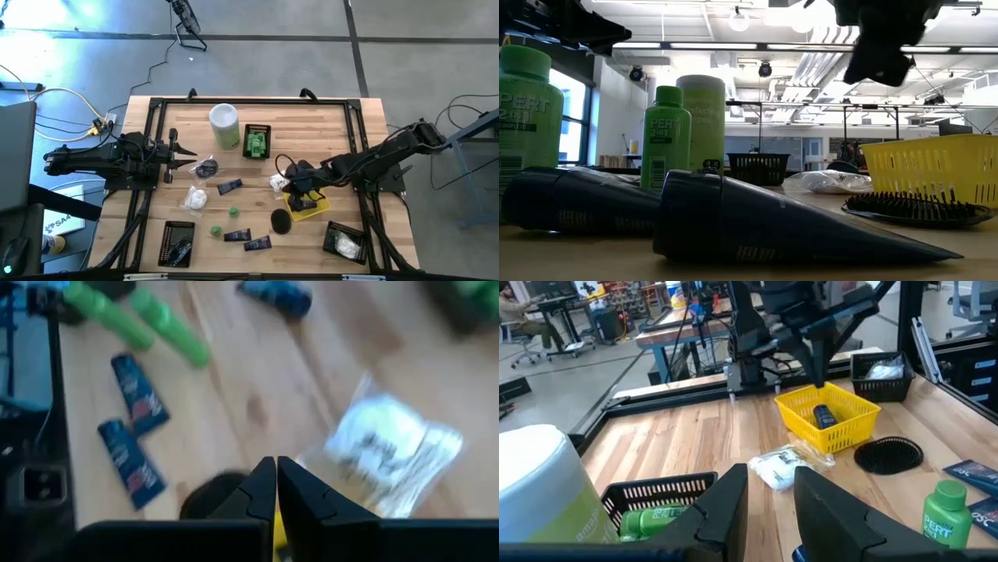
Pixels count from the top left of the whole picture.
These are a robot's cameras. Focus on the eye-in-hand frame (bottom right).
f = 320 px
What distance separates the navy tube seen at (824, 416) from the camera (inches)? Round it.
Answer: Depth: 22 inches.
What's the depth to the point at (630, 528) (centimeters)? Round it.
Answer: 37 centimeters or so.
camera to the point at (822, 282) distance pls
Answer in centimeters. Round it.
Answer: 39 centimeters, roughly.
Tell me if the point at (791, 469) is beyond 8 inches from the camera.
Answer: Yes
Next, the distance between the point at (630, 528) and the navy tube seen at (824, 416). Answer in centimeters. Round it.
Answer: It's about 36 centimeters.
